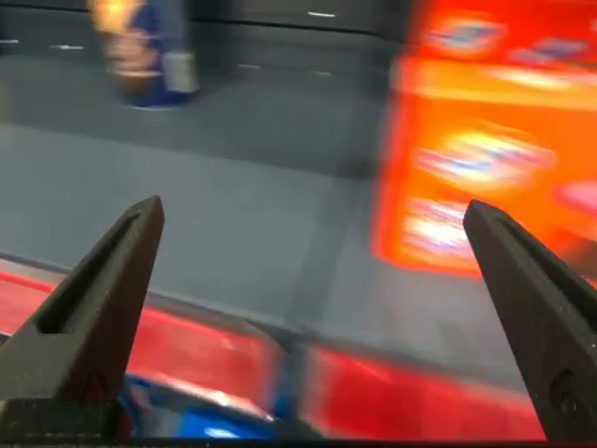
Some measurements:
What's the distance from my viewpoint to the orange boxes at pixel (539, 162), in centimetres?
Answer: The orange boxes at pixel (539, 162) sits 19.1 centimetres from the camera.
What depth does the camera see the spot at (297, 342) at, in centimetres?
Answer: The camera is separated from the spot at (297, 342) by 20.4 centimetres.
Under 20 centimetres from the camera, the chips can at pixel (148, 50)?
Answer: No
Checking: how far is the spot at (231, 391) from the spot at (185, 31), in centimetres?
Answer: Straight-line distance, the spot at (231, 391) to the spot at (185, 31): 31.1 centimetres.
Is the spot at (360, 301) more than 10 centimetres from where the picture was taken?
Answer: Yes
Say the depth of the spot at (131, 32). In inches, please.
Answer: The spot at (131, 32) has a depth from the camera of 13.4 inches.
